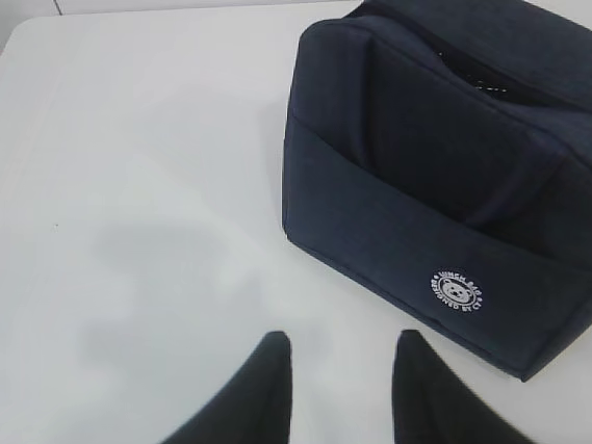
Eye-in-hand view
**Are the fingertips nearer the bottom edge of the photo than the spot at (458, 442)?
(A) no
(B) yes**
A

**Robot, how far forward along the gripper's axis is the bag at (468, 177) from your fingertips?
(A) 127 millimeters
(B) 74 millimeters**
B

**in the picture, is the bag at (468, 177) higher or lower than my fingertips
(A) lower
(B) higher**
B

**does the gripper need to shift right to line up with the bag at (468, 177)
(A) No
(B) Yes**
B

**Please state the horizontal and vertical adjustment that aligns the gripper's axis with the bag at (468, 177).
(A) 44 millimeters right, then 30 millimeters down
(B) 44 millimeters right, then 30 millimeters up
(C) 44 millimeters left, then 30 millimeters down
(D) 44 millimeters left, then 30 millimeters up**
B

